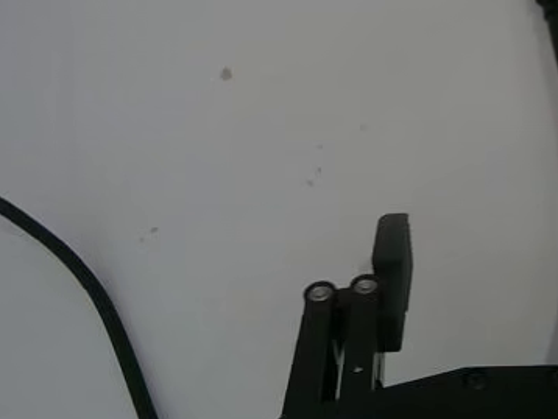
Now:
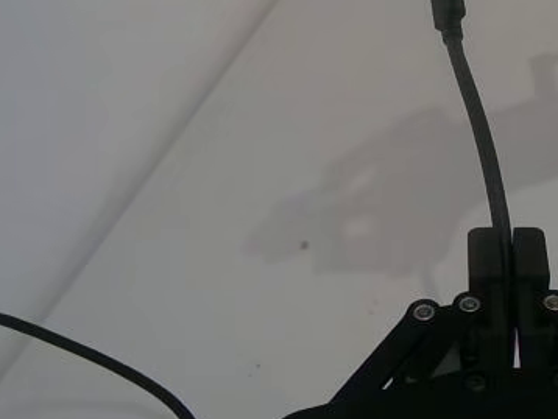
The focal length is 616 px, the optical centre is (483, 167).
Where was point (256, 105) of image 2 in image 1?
out of view
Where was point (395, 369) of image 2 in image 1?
on the gripper
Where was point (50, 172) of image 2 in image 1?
out of view
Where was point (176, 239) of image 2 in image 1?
[53, 35]
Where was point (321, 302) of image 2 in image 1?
[247, 160]
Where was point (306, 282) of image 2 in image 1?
[228, 128]
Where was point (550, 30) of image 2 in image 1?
out of view
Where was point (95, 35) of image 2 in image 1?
out of view
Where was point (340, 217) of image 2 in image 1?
[283, 42]
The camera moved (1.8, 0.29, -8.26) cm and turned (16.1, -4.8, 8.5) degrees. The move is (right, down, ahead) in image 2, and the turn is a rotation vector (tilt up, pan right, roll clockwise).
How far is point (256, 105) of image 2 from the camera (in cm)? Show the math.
Same point in image 1: out of view, so can't triangulate
Depth by eye ≈ 42.4 cm
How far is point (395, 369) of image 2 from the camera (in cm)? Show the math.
Same point in image 1: it moves with the camera, so can't triangulate
Depth by eye ≈ 13.4 cm
